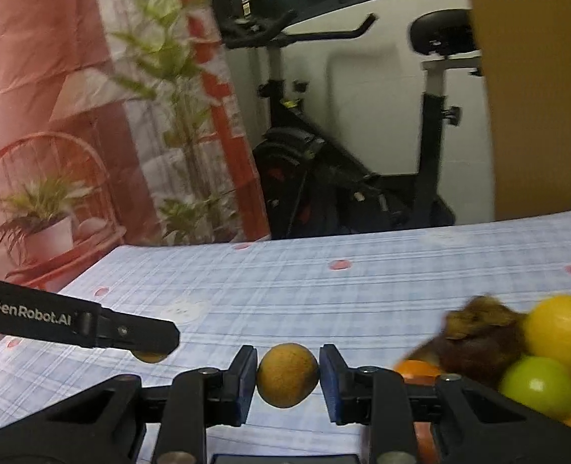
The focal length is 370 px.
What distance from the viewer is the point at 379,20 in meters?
1.125

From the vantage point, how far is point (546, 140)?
45.5cm

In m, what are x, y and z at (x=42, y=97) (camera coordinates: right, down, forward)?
(-0.631, -0.367, 0.793)

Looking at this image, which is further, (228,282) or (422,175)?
(422,175)

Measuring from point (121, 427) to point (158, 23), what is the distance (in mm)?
1202

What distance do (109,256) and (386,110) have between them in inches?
40.47

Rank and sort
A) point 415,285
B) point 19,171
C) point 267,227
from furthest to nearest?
point 267,227
point 19,171
point 415,285

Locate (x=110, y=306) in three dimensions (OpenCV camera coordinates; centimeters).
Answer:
(-23.5, 9.6, 46.1)

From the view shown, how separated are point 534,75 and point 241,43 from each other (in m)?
0.813

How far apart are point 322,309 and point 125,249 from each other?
0.496 m

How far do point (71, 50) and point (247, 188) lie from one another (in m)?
0.741

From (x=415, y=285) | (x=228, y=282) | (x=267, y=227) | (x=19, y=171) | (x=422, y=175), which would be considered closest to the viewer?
(x=415, y=285)

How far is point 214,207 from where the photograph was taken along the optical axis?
121.5 centimetres

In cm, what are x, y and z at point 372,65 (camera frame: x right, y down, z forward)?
(30.3, -59.4, 122.5)

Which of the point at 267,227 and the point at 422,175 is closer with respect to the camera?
the point at 422,175

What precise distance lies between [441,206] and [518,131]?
21.81 inches

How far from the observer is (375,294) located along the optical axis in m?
0.346

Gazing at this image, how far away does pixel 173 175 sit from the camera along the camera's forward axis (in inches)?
43.53

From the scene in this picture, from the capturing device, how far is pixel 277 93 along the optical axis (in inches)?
48.42

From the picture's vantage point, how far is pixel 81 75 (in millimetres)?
859

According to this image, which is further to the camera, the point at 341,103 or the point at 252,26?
the point at 341,103

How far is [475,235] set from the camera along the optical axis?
1.337ft

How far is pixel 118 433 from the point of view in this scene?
6.3 centimetres
